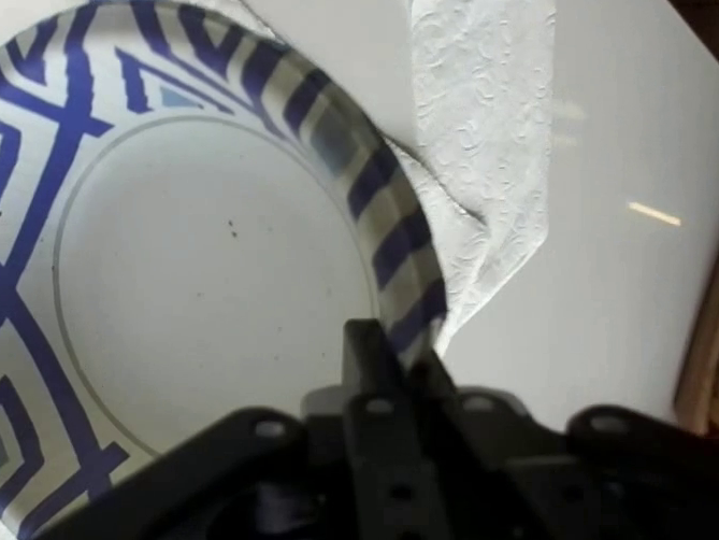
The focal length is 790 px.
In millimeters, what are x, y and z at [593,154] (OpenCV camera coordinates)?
(204, -102, 739)

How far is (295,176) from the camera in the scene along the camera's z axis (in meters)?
0.174

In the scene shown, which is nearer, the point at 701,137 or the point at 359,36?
the point at 359,36

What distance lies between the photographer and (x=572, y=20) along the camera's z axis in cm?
62.4

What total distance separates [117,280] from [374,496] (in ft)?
0.385

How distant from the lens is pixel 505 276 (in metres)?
0.657

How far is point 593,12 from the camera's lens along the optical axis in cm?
65.3

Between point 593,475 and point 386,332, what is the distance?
0.058m

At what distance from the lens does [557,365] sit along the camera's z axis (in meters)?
0.824

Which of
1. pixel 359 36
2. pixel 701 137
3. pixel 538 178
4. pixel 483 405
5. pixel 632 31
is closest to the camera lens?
pixel 483 405

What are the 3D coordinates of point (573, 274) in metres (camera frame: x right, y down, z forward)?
(0.200, 0.005, 0.788)

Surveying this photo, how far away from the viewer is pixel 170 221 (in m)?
0.187

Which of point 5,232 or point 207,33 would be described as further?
point 5,232

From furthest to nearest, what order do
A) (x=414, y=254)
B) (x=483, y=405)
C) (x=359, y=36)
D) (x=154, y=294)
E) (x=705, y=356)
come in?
(x=705, y=356)
(x=359, y=36)
(x=154, y=294)
(x=414, y=254)
(x=483, y=405)

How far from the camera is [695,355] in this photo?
51.20 inches

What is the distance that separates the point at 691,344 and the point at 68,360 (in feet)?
4.101

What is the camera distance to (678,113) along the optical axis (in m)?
0.905

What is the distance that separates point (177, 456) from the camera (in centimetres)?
11.0

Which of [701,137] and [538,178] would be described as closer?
[538,178]

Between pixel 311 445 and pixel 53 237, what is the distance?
101 mm

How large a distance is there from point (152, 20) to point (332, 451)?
0.096 metres

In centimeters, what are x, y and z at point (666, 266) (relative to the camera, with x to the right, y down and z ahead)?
(38.0, -0.4, 105.8)

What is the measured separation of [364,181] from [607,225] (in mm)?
718
